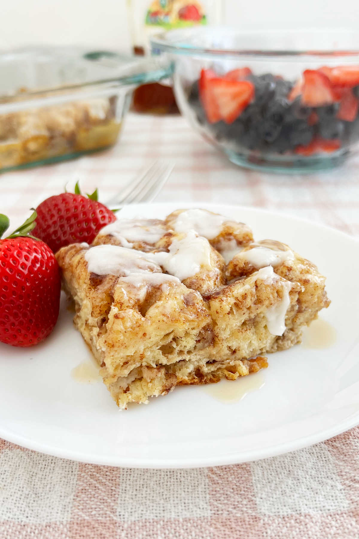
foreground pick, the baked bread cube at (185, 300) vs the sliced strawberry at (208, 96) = The baked bread cube
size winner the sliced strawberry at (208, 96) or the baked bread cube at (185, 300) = The baked bread cube
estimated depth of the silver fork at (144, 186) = 45.8 cm
